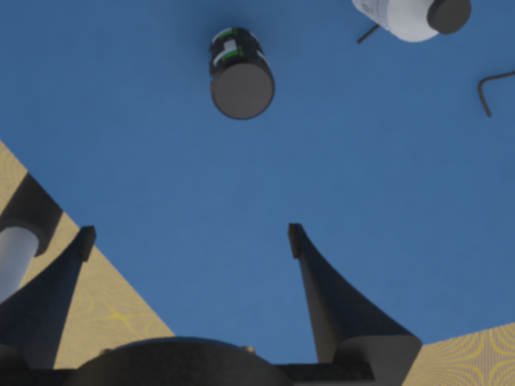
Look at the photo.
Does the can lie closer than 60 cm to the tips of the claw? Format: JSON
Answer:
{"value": true}
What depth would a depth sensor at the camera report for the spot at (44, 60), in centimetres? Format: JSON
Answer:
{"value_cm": 48.1}
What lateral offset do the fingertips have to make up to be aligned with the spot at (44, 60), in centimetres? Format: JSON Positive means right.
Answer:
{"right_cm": -20.1}
